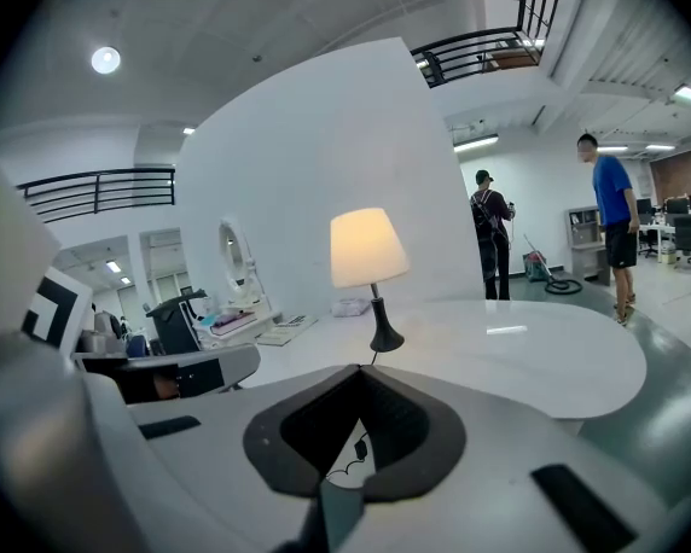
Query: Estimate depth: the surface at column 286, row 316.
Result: 129.1 centimetres
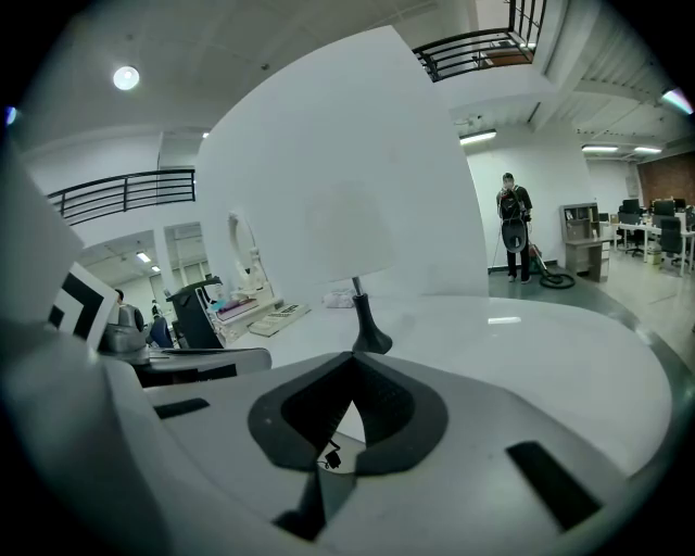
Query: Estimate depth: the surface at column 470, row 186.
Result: 42.7 centimetres
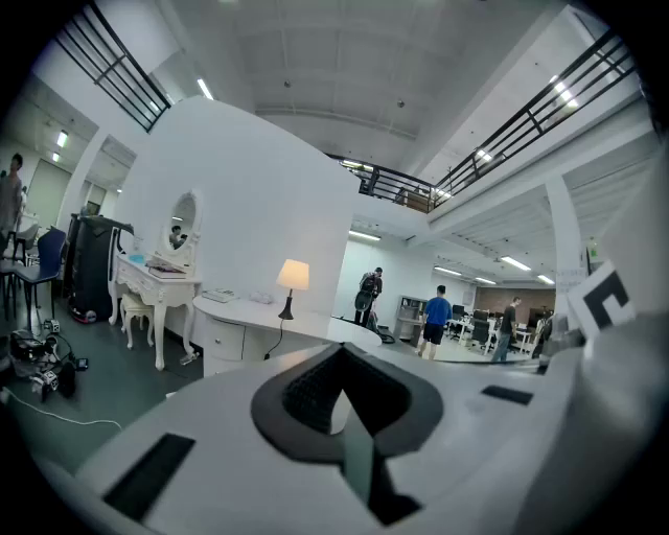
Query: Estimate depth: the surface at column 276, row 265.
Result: 130.5 centimetres
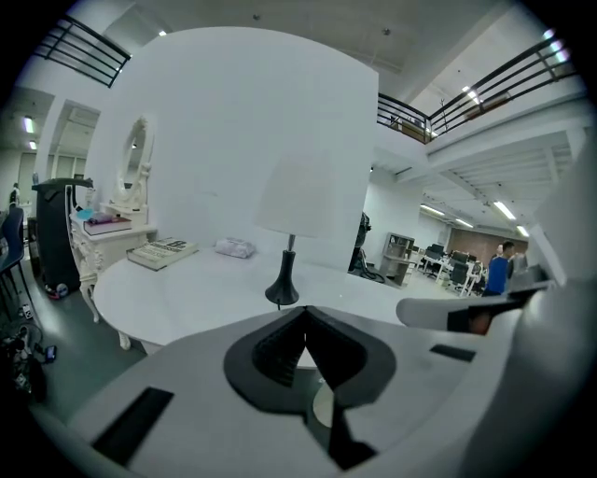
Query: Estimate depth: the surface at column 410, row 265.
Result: 318.7 centimetres
